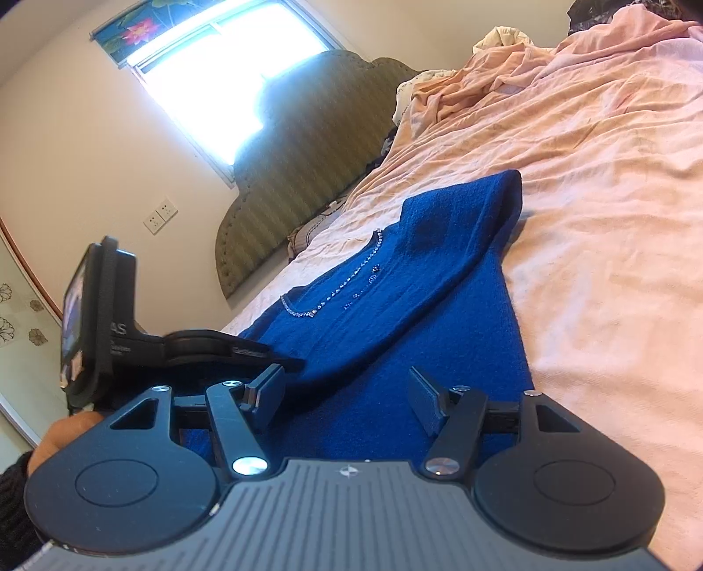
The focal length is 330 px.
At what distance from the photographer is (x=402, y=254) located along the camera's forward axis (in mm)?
314

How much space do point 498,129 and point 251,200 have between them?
4.313 ft

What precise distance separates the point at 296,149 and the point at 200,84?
71.1cm

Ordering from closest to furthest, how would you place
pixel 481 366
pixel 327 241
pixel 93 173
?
pixel 481 366, pixel 327 241, pixel 93 173

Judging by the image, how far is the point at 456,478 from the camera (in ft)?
0.17

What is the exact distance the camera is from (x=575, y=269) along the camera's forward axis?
14.7 centimetres

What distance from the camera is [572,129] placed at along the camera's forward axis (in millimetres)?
252

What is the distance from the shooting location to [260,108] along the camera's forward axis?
1.49m

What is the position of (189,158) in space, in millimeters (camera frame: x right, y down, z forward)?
(-822, -690, 1422)

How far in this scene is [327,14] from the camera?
1.60 meters

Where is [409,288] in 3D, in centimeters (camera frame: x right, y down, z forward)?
(4.6, -0.4, 25.7)

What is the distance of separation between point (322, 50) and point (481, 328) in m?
2.16

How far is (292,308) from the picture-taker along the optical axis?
44.2 cm

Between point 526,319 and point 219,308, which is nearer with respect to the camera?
point 526,319

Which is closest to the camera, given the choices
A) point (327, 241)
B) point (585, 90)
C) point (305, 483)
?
point (305, 483)

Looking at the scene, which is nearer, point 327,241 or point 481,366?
point 481,366

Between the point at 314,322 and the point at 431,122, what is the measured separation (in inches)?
28.69

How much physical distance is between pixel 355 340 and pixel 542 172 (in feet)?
0.75

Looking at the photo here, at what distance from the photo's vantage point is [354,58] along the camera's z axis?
1.65 m

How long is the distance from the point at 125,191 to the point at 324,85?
123.1cm

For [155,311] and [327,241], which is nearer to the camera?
[327,241]

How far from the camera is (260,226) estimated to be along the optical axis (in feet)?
5.05

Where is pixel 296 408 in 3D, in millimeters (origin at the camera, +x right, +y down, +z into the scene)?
(-39, 84, 227)
